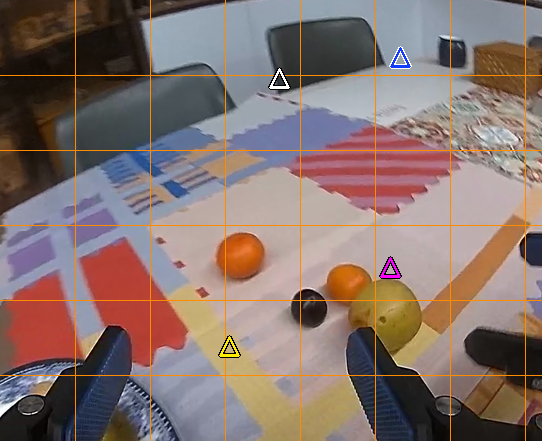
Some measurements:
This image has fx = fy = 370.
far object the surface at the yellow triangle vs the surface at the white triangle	The surface at the white triangle
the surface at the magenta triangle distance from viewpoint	305 mm
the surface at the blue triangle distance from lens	1715 mm
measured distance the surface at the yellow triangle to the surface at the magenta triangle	150 mm
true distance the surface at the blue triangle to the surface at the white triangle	1117 mm
